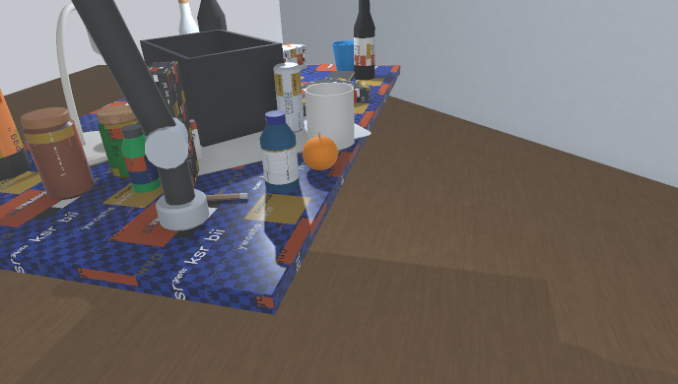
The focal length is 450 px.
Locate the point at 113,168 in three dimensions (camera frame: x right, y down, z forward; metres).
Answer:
(-0.387, -0.040, 0.760)

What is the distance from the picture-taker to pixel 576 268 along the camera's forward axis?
2.009 m

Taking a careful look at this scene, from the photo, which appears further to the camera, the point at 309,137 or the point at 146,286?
the point at 309,137

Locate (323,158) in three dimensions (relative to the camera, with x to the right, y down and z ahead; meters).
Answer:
(-0.025, -0.056, 0.740)

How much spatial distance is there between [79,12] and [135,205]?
29.6 centimetres

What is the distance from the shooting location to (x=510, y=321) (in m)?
1.734

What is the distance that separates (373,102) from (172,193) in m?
0.633

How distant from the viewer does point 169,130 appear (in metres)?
0.551

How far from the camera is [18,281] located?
79.94 inches

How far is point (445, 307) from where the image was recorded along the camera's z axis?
5.935ft

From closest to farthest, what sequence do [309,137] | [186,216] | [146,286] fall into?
[146,286]
[186,216]
[309,137]

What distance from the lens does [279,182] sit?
69.5cm

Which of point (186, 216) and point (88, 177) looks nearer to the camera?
point (186, 216)

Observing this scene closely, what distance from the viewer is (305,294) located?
189.7cm

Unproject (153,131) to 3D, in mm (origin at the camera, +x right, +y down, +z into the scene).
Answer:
(-231, -75, 554)

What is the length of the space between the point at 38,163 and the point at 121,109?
0.152 metres

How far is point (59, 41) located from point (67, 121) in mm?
235

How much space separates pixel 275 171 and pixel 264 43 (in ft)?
1.274

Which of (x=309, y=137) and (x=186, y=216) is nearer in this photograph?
(x=186, y=216)

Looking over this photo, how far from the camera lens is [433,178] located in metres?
2.830

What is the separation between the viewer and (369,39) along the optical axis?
4.106ft

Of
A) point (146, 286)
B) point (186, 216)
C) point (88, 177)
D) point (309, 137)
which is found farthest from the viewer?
point (309, 137)

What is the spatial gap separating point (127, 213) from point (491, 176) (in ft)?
8.237
